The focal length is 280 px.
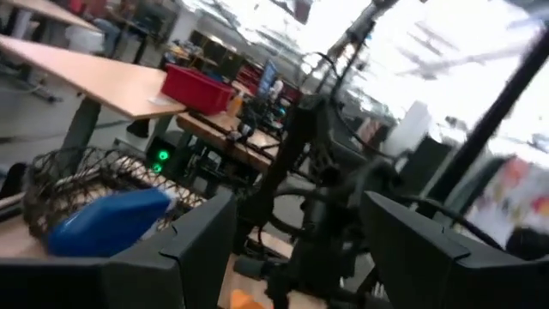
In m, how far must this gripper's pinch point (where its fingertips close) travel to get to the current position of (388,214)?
0.035

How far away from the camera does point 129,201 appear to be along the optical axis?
0.673ft

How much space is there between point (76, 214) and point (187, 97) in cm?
191.1

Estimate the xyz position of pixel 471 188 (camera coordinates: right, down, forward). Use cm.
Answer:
(201.4, 32.7, 284.1)

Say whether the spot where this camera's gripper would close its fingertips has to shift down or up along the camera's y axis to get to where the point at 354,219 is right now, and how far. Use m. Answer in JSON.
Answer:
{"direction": "down", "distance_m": 0.050}

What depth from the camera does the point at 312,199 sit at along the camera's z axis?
0.366 metres

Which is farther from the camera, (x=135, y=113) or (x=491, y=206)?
(x=491, y=206)

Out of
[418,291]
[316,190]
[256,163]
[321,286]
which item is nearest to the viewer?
[418,291]

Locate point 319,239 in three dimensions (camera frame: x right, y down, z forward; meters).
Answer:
(0.051, 0.098, 0.326)

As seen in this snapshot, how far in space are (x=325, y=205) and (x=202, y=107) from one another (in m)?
1.786

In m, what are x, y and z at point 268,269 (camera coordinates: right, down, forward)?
(-0.009, 0.137, 0.337)

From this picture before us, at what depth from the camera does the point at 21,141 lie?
212.2cm

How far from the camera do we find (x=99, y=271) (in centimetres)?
3.4

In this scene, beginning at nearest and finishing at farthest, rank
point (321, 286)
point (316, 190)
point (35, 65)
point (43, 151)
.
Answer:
1. point (321, 286)
2. point (316, 190)
3. point (35, 65)
4. point (43, 151)

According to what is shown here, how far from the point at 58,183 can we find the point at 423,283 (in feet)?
2.105

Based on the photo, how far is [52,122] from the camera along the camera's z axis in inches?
102.83

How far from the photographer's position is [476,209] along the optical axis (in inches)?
104.00

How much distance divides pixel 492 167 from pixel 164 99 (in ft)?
9.904

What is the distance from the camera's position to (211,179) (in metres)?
2.831

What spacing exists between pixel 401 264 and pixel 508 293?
0.032m

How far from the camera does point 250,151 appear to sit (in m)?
1.789

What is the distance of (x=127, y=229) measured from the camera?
20.2 centimetres

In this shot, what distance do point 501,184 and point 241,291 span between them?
111.83 inches

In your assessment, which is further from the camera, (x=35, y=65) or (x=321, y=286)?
(x=35, y=65)

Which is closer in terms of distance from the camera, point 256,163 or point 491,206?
point 256,163

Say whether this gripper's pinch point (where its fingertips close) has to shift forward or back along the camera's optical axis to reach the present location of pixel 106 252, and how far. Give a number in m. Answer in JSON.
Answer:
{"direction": "forward", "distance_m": 0.085}

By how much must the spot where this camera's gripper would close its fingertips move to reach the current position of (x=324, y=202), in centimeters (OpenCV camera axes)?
(5.0, 3.7, 23.5)
